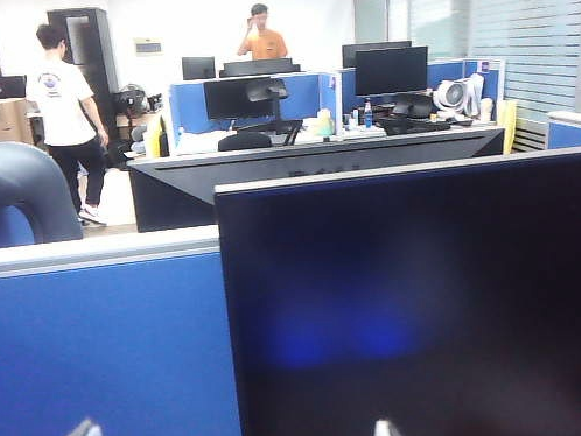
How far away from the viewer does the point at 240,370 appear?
49.4cm

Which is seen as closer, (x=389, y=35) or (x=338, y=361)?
(x=338, y=361)

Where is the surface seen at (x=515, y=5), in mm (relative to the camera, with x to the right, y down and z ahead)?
(1566, -1487, 3722)

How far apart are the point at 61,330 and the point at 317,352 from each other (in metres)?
0.320

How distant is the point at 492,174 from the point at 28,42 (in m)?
5.857

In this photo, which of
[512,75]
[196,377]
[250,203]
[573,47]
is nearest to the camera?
[250,203]

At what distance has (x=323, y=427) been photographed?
1.721 ft

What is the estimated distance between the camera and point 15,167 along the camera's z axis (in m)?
0.917

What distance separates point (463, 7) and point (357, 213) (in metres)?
4.404

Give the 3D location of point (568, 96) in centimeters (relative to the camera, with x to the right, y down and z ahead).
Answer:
(173.5, -76.1, 333.3)

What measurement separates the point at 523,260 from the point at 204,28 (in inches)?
214.56

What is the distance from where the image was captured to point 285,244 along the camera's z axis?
0.463m

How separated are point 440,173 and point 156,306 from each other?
36.3 cm

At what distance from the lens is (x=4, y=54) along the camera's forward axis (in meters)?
5.305

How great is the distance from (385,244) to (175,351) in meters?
0.316

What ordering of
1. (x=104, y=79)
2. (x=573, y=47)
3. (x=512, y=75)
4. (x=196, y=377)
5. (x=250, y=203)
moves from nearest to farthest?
(x=250, y=203), (x=196, y=377), (x=573, y=47), (x=512, y=75), (x=104, y=79)

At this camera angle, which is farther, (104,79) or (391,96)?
(104,79)

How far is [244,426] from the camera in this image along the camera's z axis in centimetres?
51.3

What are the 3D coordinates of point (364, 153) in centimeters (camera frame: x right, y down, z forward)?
(12.5, -10.9, 88.9)

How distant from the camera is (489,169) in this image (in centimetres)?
47.5

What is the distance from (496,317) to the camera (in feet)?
1.692

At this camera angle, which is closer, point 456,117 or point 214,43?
point 456,117

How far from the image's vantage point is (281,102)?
3466 millimetres
